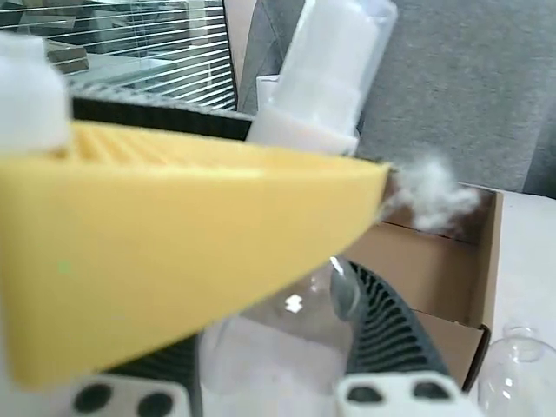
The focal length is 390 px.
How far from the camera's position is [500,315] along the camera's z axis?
0.27m

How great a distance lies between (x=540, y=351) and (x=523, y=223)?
153 millimetres

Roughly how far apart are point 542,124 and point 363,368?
401 mm

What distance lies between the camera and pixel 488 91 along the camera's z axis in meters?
0.38

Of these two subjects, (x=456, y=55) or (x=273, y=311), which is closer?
(x=273, y=311)

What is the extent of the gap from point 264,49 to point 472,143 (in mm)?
266

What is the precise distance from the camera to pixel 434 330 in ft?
0.69

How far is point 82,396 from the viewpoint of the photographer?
69 mm

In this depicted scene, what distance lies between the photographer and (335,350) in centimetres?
10.0

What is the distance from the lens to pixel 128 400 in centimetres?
6.9

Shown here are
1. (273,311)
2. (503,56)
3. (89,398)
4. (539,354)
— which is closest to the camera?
(89,398)

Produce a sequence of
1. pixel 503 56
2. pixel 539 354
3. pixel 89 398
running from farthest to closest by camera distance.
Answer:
1. pixel 503 56
2. pixel 539 354
3. pixel 89 398

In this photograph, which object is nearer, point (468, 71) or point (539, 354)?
point (539, 354)

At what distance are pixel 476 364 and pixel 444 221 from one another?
0.17 metres

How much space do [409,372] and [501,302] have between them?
0.23 meters

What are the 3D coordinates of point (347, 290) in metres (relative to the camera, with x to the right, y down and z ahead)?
(0.016, 0.022, 0.104)

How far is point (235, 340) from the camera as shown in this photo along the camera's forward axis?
0.10m

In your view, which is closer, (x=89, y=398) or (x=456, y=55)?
(x=89, y=398)

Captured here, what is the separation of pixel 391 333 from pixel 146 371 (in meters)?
0.06

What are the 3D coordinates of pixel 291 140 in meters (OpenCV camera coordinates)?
(0.001, -0.015, 0.088)

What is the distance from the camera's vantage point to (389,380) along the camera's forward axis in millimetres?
77

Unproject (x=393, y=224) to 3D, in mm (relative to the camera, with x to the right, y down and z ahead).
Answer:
(104, 15, 377)

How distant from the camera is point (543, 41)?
1.147 ft
